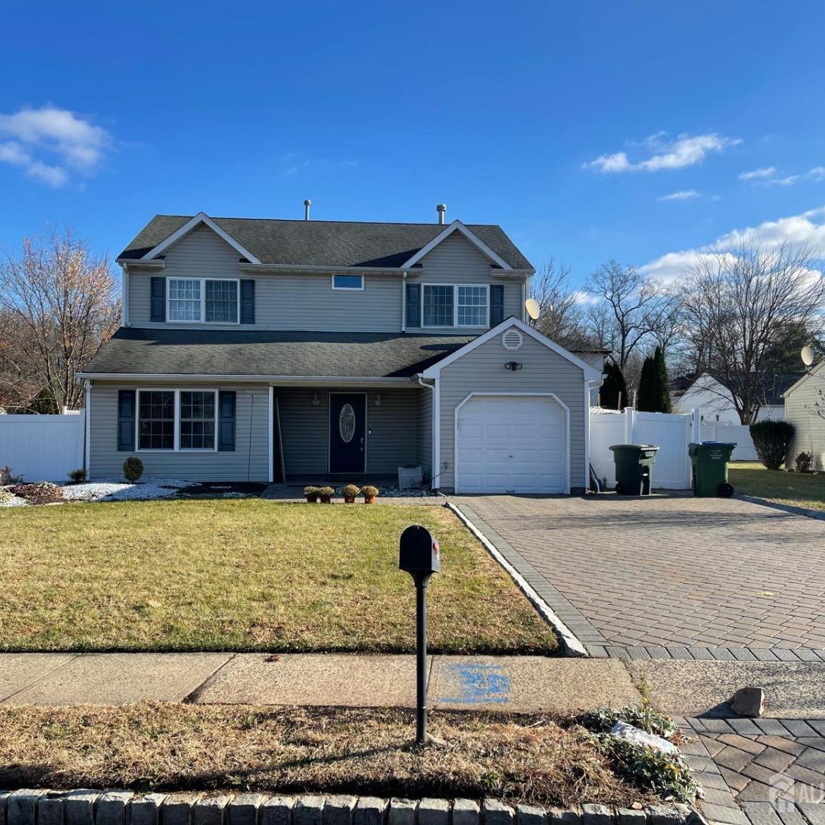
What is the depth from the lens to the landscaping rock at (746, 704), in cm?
427.7
